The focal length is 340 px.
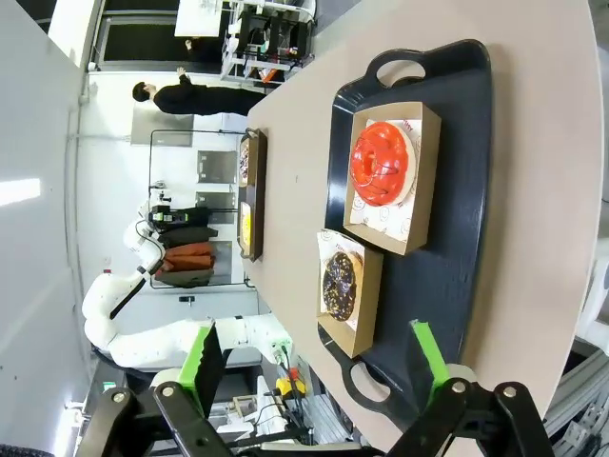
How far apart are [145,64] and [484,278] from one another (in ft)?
16.11

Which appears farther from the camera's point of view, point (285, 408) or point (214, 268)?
point (214, 268)

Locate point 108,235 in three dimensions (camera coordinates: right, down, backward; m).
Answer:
(-2.586, -0.003, -4.015)

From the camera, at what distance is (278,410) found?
1181 millimetres

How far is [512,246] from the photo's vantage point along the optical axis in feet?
0.80

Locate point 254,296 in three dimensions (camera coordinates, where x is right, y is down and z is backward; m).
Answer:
(-0.687, 0.816, -4.564)

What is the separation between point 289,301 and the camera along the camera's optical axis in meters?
0.76

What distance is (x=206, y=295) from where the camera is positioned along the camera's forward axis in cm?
434.6

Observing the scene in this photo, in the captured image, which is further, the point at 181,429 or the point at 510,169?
the point at 510,169

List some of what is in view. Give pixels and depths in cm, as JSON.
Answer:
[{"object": "dark chocolate donut", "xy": [342, 285], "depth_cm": 44.9}, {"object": "black tray", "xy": [466, 238], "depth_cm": 28.6}, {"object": "red glazed donut", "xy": [383, 162], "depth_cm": 34.5}]

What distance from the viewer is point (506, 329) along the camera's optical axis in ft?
0.81

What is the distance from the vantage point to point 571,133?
0.18 m

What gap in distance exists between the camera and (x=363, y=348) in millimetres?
418

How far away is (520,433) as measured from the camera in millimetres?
74

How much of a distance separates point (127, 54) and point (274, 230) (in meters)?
4.49

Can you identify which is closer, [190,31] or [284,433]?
[284,433]

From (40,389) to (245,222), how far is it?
2999 millimetres

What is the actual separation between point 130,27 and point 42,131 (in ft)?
7.23
